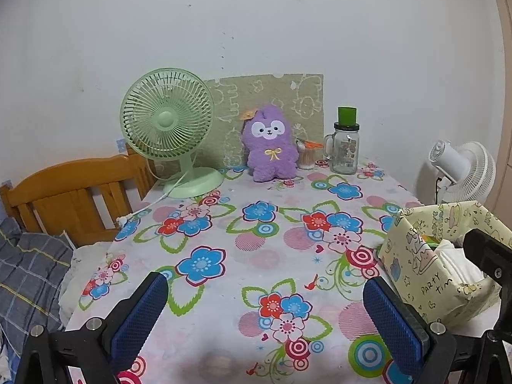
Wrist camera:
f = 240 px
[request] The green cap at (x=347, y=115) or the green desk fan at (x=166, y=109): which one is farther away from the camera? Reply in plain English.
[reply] Of the green cap at (x=347, y=115) and the green desk fan at (x=166, y=109), the camera is farther from the green cap.
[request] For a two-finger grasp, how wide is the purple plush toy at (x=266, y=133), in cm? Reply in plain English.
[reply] Side to side, the width of the purple plush toy at (x=266, y=133) is about 12.0 centimetres.
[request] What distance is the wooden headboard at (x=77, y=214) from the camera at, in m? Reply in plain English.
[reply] The depth of the wooden headboard at (x=77, y=214) is 0.729 metres.
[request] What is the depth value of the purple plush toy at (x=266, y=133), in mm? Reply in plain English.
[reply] The distance between the lens and the purple plush toy at (x=266, y=133) is 616 millimetres.
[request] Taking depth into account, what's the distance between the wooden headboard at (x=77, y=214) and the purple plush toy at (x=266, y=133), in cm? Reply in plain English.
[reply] As the crow flies, the wooden headboard at (x=77, y=214) to the purple plush toy at (x=266, y=133) is 79.8 centimetres.
